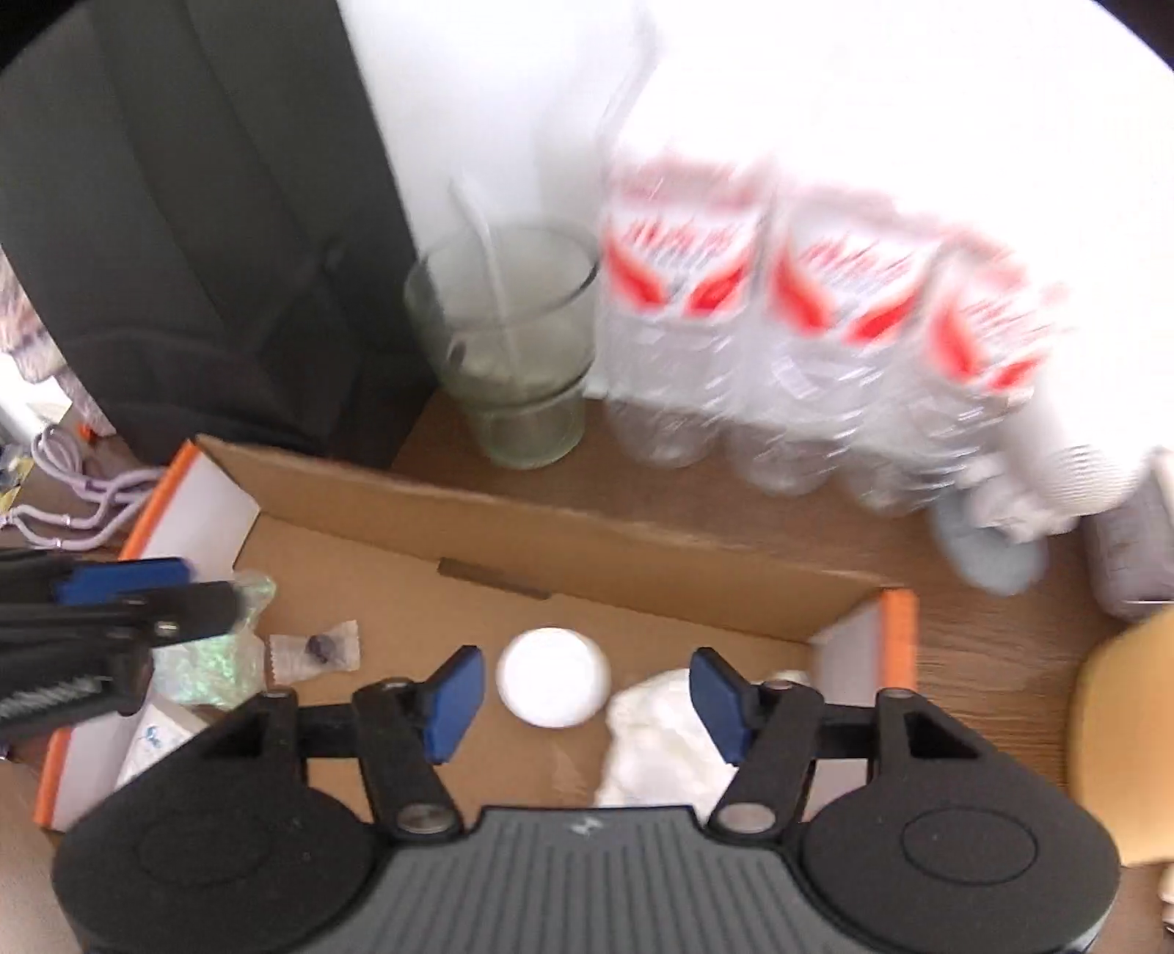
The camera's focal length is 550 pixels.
(1) Can you estimate how far the round white plastic cap near (555,687) is from the pale iridescent wrapper near (213,661)?
a. 0.149 meters
b. 0.212 meters
Solution: a
(2) I'm curious how wide the round white plastic cap is.
a. 0.033 meters
b. 0.047 meters
Solution: b
